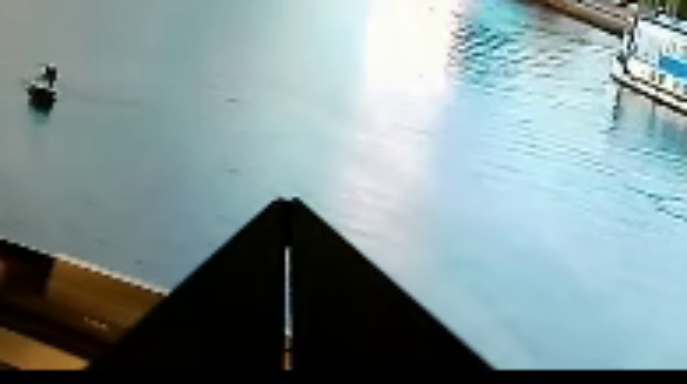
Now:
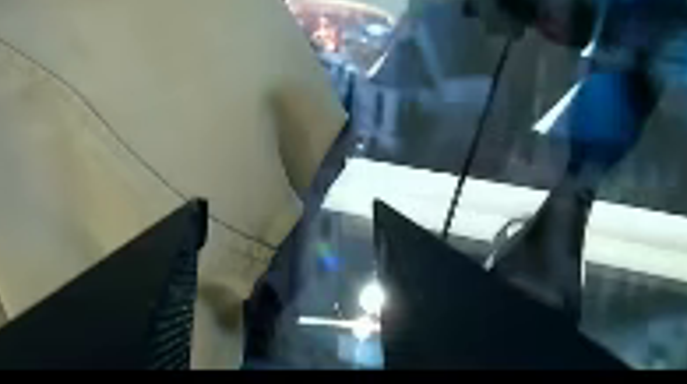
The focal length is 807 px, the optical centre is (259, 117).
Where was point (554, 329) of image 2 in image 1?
on the gripper
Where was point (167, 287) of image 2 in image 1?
on the gripper
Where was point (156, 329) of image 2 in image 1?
on the gripper
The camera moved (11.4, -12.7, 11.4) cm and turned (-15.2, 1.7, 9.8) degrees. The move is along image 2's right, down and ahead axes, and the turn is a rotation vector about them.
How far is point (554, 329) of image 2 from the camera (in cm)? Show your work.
Match in image 1: it moves with the camera, so can't triangulate
Estimated depth ≈ 11.0 cm
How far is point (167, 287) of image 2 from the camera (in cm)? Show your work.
Match in image 1: it moves with the camera, so can't triangulate
Estimated depth ≈ 13.0 cm
